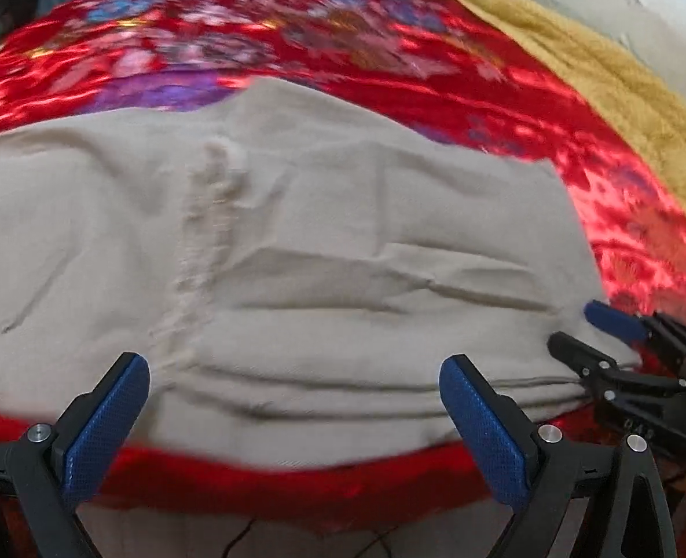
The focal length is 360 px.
The range from the camera to pixel (x=553, y=42) is 715 mm.
The range from the camera to pixel (x=67, y=335) is 121 mm.
Measured point to point, pixel (x=218, y=95) and pixel (x=553, y=42) are 983 mm apart.
Measured from the camera, the farther of pixel (x=149, y=86) and pixel (x=73, y=270) is pixel (x=149, y=86).
As for pixel (x=218, y=95) and pixel (x=18, y=368), the farther away is pixel (x=218, y=95).
